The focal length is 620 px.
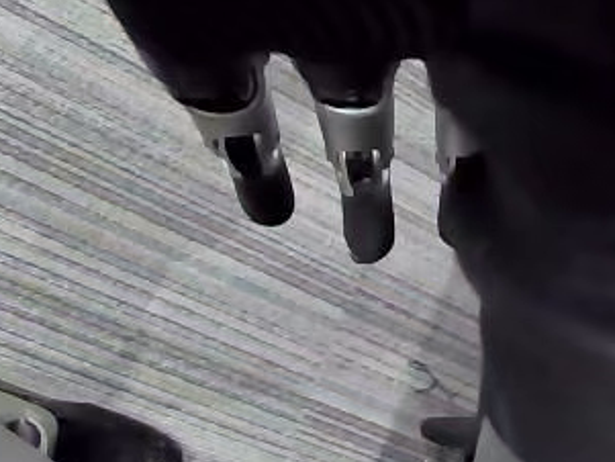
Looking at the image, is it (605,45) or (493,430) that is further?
(493,430)

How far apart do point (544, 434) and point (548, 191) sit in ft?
0.117

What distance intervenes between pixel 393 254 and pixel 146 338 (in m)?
0.245

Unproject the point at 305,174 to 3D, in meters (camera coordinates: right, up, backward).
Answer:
(0.000, 0.053, -0.633)

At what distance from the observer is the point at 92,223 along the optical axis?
23.55 inches

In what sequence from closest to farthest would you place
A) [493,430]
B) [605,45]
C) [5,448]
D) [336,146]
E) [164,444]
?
[605,45] → [493,430] → [336,146] → [5,448] → [164,444]

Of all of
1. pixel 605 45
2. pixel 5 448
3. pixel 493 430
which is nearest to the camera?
pixel 605 45

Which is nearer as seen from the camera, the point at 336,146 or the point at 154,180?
the point at 336,146

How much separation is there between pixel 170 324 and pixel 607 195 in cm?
56.3

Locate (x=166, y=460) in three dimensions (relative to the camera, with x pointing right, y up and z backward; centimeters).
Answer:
(-12.2, -20.1, -55.3)

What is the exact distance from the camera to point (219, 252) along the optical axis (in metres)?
0.610

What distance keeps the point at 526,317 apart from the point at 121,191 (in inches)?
22.35

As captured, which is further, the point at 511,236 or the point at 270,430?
the point at 270,430

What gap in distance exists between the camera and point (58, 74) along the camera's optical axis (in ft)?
2.018

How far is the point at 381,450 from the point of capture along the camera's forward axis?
23.75 inches

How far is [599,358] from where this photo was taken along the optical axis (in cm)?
6.3

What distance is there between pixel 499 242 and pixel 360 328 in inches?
21.94

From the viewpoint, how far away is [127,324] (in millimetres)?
588

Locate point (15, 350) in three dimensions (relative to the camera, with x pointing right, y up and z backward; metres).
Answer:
(-0.238, -0.104, -0.572)

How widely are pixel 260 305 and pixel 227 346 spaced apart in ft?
0.159

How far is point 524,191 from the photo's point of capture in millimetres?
66

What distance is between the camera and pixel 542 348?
7.0cm

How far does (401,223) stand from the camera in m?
0.643
